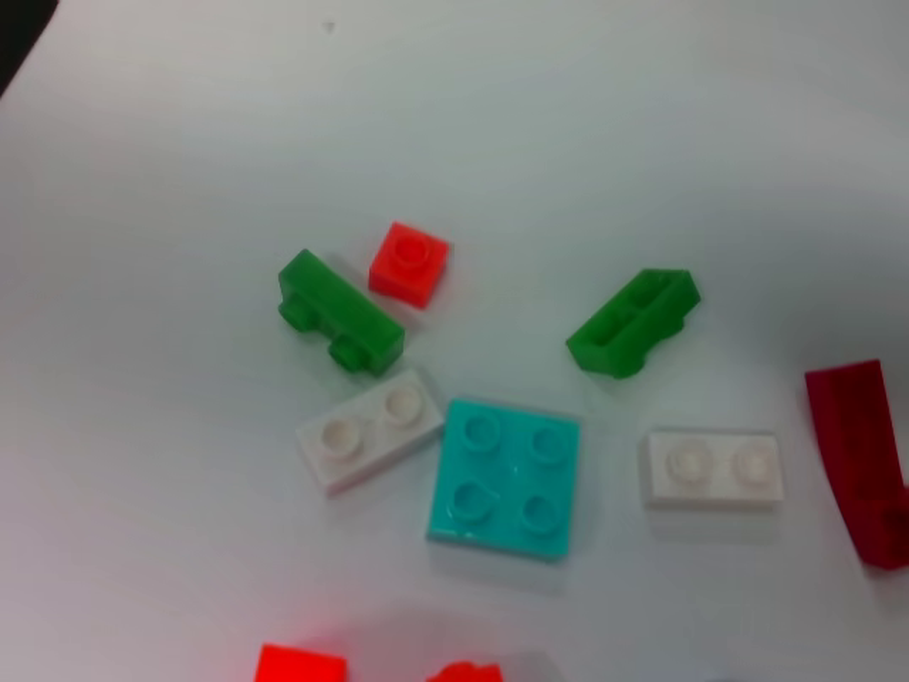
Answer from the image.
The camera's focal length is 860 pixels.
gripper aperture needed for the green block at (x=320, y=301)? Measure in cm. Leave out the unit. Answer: 1.3
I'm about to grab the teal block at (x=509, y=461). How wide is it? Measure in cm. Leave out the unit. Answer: 3.1
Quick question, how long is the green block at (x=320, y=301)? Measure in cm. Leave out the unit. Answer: 3.4
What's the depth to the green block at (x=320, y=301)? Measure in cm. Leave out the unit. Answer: 20.3
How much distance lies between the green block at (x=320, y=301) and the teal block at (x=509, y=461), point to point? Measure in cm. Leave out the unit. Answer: 5.8
